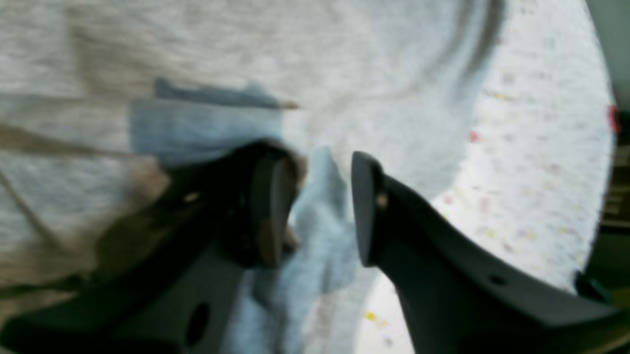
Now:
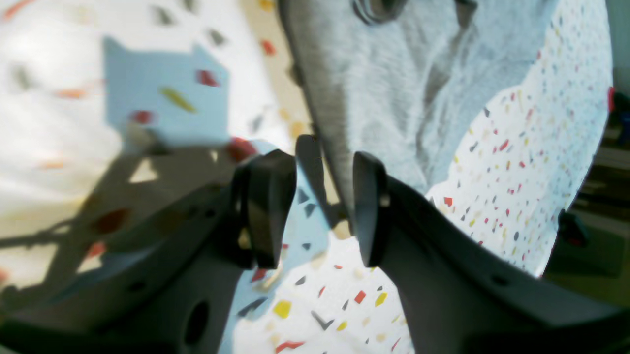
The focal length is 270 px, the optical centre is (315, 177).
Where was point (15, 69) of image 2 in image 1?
out of view
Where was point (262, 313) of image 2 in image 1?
out of view
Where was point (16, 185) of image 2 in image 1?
out of view
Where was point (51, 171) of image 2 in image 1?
out of view
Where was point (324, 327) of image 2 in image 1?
out of view
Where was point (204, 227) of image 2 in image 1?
on the gripper
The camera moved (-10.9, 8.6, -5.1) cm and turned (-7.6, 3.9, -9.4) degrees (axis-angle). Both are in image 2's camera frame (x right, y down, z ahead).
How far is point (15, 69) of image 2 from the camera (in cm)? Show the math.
Same point in image 1: out of view, so can't triangulate
Estimated depth ~ 8.0 cm
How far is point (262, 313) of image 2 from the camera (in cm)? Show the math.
Same point in image 1: out of view, so can't triangulate
Estimated depth ~ 14.7 cm
